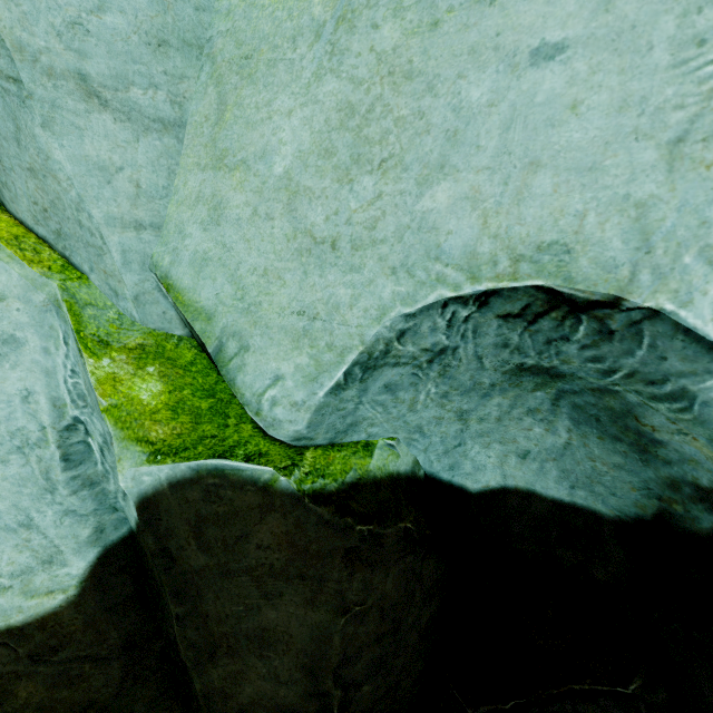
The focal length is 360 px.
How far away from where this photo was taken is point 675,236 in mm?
774

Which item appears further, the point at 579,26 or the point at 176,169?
the point at 176,169

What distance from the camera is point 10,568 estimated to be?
5.13 ft

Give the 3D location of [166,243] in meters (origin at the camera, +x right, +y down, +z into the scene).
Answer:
(-0.72, -0.43, 1.34)

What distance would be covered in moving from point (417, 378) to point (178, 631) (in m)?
1.25

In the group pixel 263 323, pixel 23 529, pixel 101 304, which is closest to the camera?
pixel 263 323

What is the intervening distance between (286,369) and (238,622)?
93cm

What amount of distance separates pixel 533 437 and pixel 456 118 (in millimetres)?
1103

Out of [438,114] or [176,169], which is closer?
[438,114]

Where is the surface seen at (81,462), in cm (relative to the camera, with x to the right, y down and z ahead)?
(-114, 44, 148)

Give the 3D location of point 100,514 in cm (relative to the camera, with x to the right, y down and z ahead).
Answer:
(-113, 70, 158)

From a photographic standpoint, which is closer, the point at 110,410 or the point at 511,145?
the point at 511,145

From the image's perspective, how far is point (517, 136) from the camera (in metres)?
0.88

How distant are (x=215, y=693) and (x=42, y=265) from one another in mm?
1749

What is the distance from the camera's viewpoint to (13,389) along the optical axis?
1355 millimetres

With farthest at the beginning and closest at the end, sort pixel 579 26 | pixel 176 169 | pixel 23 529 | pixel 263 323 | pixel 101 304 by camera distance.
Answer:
pixel 23 529 → pixel 101 304 → pixel 176 169 → pixel 263 323 → pixel 579 26

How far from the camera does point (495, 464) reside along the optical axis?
151 cm

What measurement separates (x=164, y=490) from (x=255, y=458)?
31 centimetres

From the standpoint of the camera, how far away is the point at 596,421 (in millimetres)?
1141

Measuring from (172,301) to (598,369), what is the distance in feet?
4.68

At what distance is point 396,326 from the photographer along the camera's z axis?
42.3 inches

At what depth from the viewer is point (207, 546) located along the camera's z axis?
47.8 inches

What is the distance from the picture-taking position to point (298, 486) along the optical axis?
1178 mm
